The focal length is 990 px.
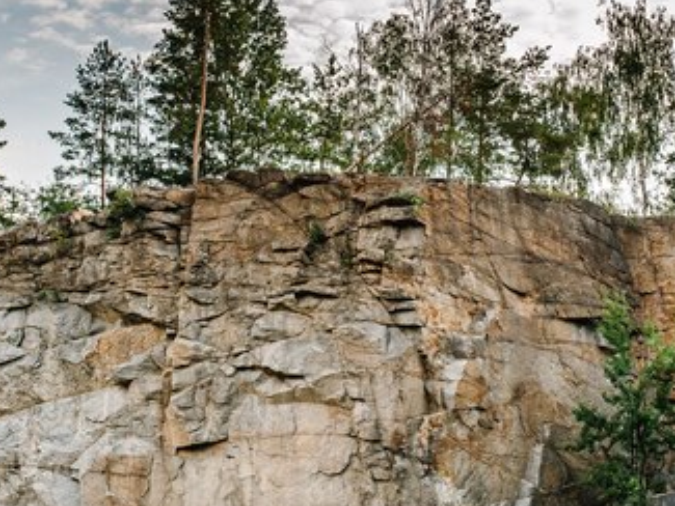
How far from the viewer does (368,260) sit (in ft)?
99.6

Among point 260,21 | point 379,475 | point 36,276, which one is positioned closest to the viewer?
point 379,475

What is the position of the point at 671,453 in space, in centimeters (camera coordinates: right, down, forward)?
(977, 584, 2922)

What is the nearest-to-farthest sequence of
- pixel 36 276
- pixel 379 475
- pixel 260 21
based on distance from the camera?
pixel 379 475, pixel 36 276, pixel 260 21

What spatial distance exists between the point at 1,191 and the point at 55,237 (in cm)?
1651

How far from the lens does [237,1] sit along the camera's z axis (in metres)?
38.0

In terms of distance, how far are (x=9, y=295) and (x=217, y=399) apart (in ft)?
28.8

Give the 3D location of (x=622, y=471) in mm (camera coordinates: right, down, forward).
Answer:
(7341, 5637, 25860)

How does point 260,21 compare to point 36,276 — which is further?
point 260,21

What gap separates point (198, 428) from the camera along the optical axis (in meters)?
29.6

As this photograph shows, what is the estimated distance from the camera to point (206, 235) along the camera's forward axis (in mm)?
31874

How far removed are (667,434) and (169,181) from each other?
22645 mm

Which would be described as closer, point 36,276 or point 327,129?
point 36,276

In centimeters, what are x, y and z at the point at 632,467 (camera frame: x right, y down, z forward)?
(773, 562, 2626)

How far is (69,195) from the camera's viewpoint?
43.8 m

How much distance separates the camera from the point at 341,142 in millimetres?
42957

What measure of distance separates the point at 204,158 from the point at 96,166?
259 inches

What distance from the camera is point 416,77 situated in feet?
131

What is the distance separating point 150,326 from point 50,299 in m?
3.88

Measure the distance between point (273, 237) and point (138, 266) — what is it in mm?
4617

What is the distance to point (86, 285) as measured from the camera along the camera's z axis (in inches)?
1292

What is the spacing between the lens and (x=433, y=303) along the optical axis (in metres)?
29.7

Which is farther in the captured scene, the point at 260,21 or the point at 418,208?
the point at 260,21
